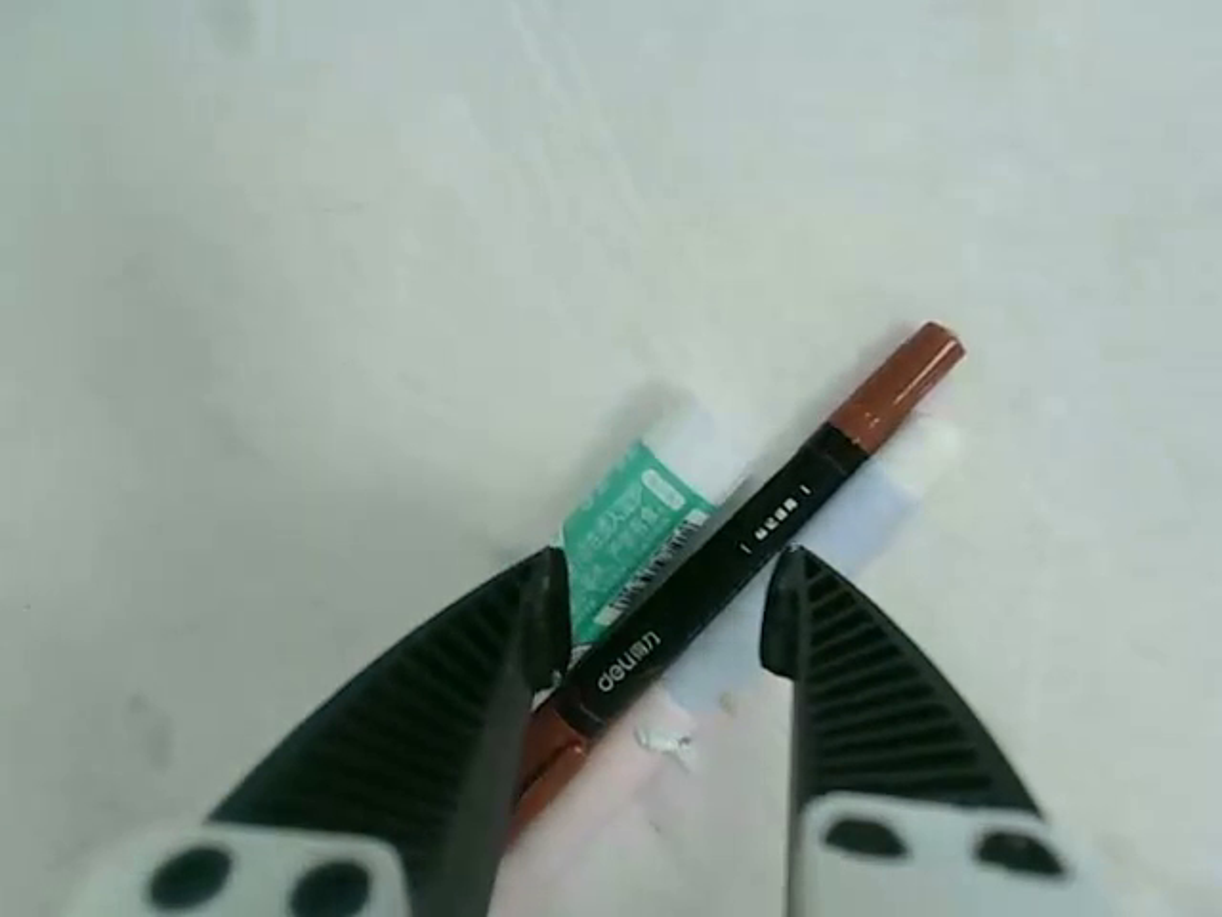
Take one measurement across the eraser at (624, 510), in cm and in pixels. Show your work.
Real span ~ 2.0 cm
Endpoints: (597, 485), (672, 555)
Apparent span = sqrt((672 - 597)**2 + (555 - 485)**2) = 103 px
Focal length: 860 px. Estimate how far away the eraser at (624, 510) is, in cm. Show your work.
Depth = focal length * real span / apparent span = 860 * 2.0 / 103 = 16.7 cm
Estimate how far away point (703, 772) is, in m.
0.179
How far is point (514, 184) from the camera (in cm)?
17.1
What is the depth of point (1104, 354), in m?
0.163
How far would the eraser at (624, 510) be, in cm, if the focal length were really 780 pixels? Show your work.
Depth = focal length * real span / apparent span = 780 * 2.0 / 103 = 15.1 cm
